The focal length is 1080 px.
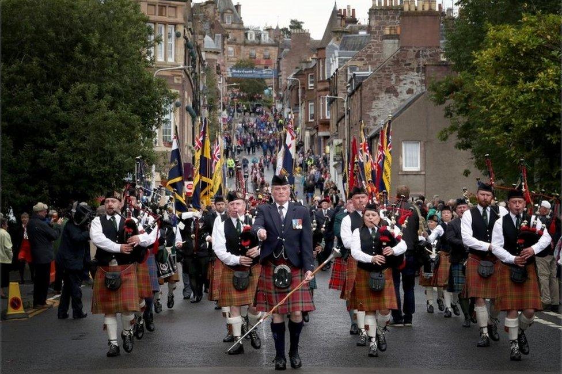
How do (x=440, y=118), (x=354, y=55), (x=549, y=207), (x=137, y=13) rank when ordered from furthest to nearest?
1. (x=354, y=55)
2. (x=440, y=118)
3. (x=137, y=13)
4. (x=549, y=207)

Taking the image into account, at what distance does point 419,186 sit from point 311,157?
93.0ft

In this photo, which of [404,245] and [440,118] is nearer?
[404,245]

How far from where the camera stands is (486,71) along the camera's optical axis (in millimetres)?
24000

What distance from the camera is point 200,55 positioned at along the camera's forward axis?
7475 cm

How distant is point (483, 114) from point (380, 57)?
37.1 meters

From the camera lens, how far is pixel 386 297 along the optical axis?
1195cm

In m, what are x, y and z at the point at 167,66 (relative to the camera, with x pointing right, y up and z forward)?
(-5.63, 5.97, 53.44)

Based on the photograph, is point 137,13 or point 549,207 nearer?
point 549,207

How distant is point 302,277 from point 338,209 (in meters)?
13.2

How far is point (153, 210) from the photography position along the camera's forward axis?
46.9ft

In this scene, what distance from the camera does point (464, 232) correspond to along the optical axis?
1240 cm

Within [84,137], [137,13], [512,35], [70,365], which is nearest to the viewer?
[70,365]

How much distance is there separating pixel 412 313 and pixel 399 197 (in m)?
1.73

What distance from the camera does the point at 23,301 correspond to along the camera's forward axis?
19625mm

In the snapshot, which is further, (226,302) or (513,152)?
(513,152)

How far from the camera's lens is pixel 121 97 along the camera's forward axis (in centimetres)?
2778

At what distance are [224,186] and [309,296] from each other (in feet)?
120

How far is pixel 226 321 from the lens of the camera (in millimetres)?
14094

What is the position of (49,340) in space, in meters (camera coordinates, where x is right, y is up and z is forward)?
(-2.97, -1.97, 13.83)

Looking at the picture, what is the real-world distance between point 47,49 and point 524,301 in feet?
54.8

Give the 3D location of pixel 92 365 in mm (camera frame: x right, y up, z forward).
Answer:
(-1982, -1879, 11391)

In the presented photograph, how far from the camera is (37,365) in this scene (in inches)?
458
